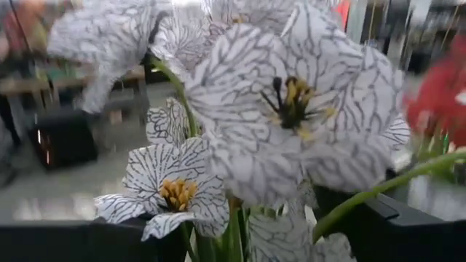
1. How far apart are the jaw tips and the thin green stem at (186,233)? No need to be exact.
Roughly 4 centimetres
